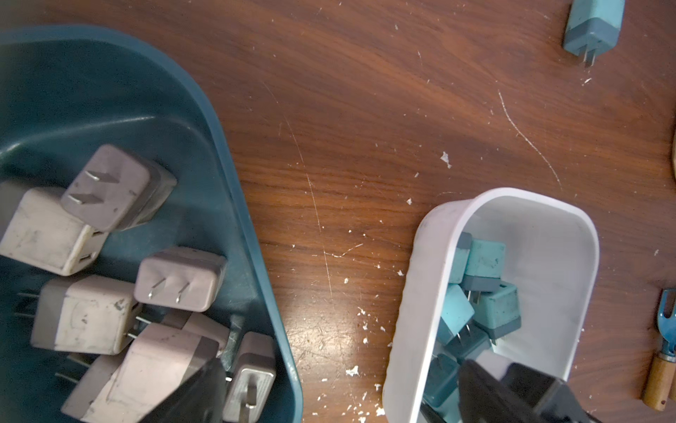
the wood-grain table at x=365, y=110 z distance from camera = 205 mm.
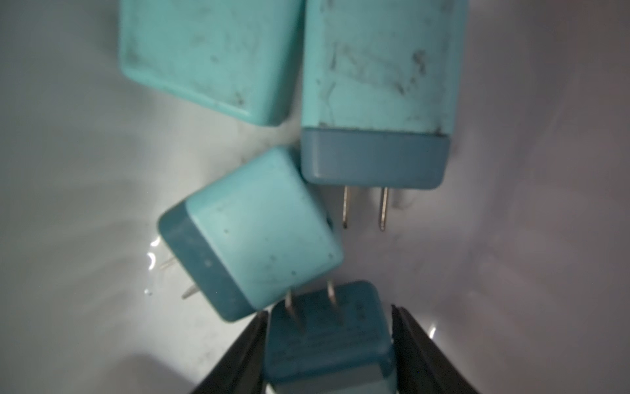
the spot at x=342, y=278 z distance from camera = 104 mm.
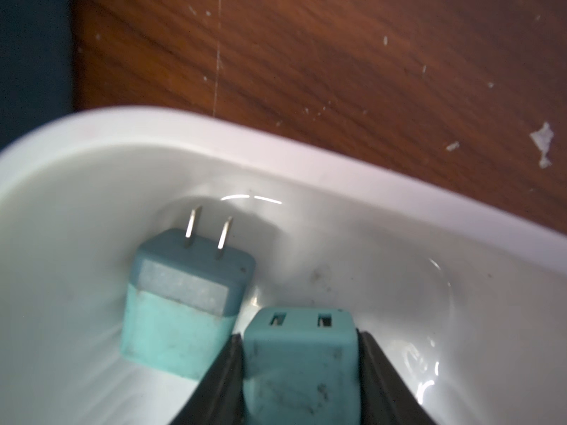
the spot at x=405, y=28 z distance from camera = 90 mm.
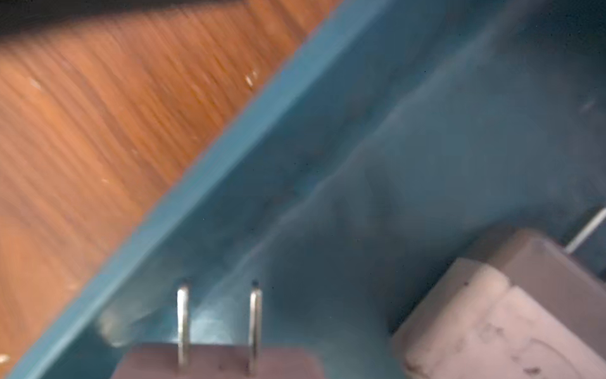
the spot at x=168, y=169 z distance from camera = 143 mm.
